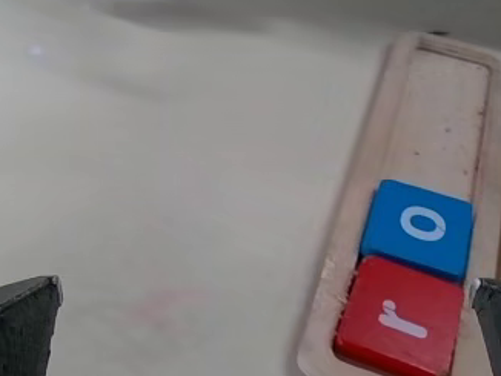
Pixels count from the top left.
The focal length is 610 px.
[request] If the image is split into two equal columns numbered 0 and 1 from the left, which holds the wooden tray at (449, 129), column 1 or column 0?
[reply] column 1
[request] Of two statements, 'the wooden tray at (449, 129) is left of the centre' and 'the wooden tray at (449, 129) is right of the centre', which is true, the second or the first?
[reply] the second
